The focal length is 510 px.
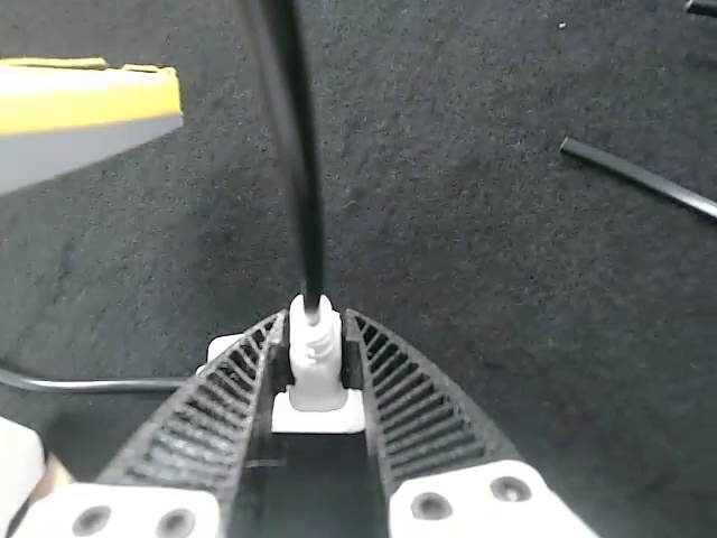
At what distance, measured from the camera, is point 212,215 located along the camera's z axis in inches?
7.80

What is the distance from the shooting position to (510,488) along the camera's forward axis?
0.079 metres

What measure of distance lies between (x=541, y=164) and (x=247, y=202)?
106 millimetres

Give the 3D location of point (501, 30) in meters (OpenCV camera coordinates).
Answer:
(0.054, -0.083, 0.184)

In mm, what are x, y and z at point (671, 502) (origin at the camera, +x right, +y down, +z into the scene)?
(81, 61, 128)

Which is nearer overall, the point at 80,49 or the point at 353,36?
the point at 353,36

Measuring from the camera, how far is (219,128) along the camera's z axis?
211 millimetres

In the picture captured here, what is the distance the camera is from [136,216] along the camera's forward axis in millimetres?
210

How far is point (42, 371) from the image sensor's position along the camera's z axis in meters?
0.201

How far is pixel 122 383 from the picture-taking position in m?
0.187

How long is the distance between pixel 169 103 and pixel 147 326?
10.4cm

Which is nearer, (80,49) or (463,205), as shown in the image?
(463,205)

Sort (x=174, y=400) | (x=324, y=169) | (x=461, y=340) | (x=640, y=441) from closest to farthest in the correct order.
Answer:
1. (x=174, y=400)
2. (x=640, y=441)
3. (x=461, y=340)
4. (x=324, y=169)

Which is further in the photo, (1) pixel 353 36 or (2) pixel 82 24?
(2) pixel 82 24

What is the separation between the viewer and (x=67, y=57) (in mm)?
257

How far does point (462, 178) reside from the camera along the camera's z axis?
0.171 m

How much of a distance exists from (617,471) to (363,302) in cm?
8.5

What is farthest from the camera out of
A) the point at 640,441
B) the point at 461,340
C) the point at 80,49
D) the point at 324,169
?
the point at 80,49

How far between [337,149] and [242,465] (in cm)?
13.1

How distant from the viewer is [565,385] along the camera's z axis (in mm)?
143

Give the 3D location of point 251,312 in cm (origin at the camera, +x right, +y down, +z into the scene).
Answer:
(-3.6, 1.8, 18.0)

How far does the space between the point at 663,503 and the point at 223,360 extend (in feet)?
0.378

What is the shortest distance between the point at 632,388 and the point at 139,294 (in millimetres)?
170
